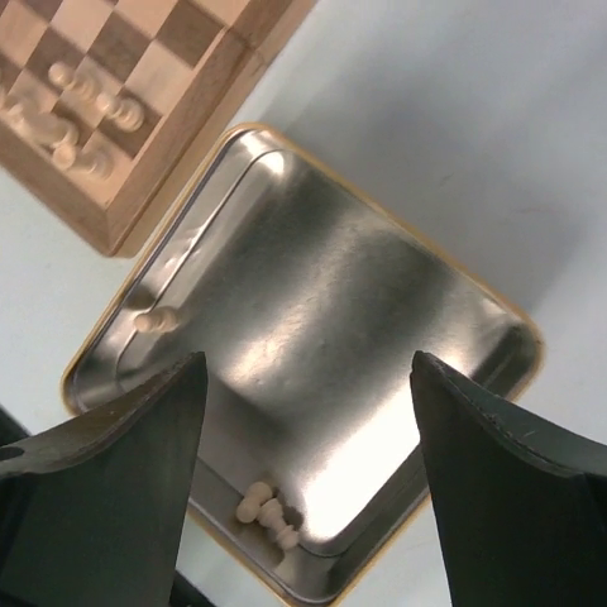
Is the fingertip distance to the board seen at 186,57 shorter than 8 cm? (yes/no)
No.
